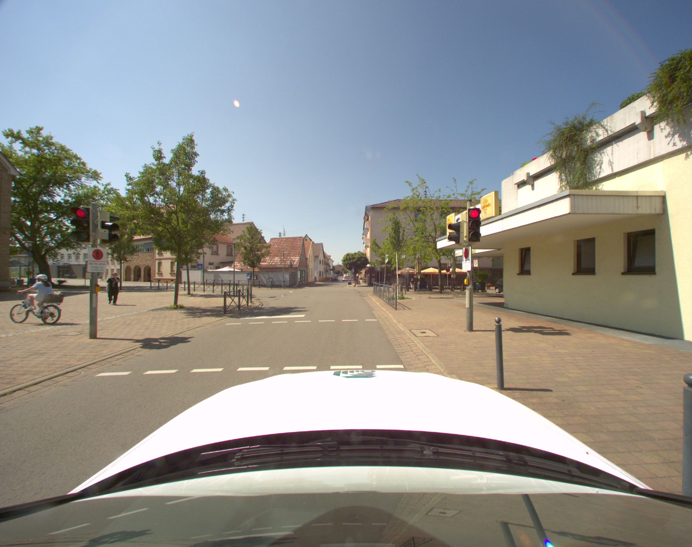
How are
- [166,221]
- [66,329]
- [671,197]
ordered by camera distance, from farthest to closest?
[166,221] → [66,329] → [671,197]

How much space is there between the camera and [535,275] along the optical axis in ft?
29.9

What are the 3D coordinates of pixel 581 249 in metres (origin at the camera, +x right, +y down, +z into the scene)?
(6.75, -0.65, 7.56)

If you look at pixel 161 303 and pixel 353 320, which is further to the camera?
pixel 161 303

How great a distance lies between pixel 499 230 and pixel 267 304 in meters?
12.3

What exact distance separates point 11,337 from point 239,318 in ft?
17.8

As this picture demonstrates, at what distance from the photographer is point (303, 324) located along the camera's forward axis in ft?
25.4

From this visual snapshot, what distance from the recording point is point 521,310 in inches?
378

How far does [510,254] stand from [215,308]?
1328 cm

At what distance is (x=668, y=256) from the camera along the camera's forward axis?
5473 mm

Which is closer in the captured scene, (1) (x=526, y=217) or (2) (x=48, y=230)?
(1) (x=526, y=217)

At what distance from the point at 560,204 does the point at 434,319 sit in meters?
4.36

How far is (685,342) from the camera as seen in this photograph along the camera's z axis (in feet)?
16.3

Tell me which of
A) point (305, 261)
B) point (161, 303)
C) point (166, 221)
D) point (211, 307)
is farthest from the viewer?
point (305, 261)

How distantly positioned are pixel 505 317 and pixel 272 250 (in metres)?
37.4

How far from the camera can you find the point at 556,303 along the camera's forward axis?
325 inches

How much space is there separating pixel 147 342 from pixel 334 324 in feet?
15.0

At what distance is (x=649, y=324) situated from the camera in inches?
229

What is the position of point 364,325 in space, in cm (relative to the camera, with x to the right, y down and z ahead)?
(41, 154, 755)

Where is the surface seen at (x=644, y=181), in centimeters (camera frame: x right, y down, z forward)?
(673, -204, 594)

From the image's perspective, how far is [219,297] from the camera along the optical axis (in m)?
19.4

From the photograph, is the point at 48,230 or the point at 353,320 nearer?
the point at 353,320

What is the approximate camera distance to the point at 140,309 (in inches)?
464
